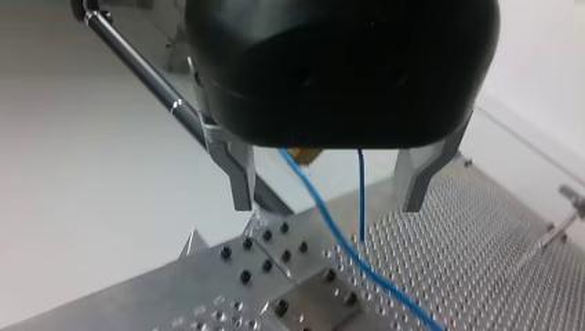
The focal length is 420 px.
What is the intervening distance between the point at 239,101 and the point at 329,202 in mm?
470

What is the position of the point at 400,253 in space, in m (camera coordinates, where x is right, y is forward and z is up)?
(0.132, 0.534, -0.095)

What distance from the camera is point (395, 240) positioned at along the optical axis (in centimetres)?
55.2

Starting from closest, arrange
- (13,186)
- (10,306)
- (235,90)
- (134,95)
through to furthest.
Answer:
(235,90) < (10,306) < (13,186) < (134,95)

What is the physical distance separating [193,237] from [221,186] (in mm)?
1295

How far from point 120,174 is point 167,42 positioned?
1.14m

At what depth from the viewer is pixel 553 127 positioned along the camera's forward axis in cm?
129.3

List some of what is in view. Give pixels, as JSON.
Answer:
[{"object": "thin post", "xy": [362, 202]}, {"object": "blue cable", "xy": [324, 213]}]

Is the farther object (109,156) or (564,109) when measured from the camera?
(109,156)

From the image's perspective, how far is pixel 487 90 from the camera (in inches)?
54.33

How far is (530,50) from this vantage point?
52.37 inches

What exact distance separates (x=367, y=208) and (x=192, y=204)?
3.489 feet

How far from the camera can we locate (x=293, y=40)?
0.234 ft

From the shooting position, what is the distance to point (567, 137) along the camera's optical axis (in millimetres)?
1276

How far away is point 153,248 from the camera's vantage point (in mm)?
1299

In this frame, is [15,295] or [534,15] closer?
[15,295]

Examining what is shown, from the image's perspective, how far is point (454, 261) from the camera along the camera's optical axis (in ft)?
1.91

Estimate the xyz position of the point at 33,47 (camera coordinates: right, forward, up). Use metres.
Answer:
(-1.148, 1.830, 0.571)
